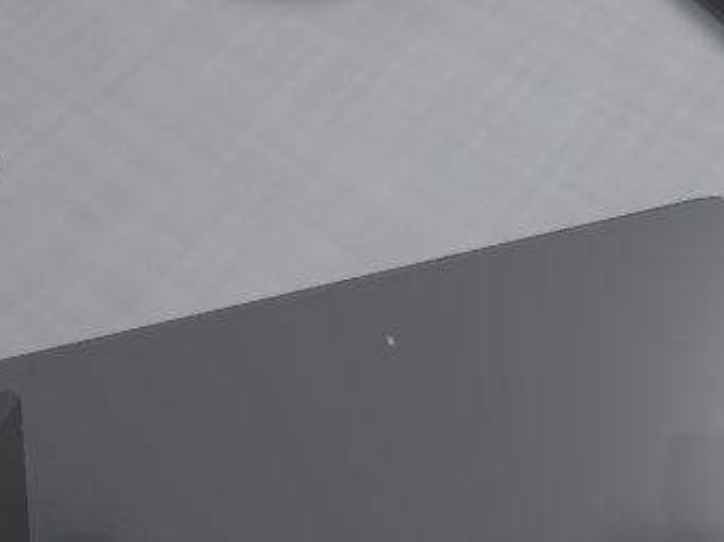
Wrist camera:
Input: Measured only along the gripper's pointing direction, how far away from the fingertips is pixel [411, 246]?
A: 3 cm
B: 6 cm
Output: B
Input: Which direction, left or right, aligns the end effector with pixel [492, 402]?
A: right
B: left
Output: A
Input: how to center the jaws on pixel [481, 515]? left or right, up or down, how much
No need to be exact.
Output: right: 1 cm / down: 1 cm
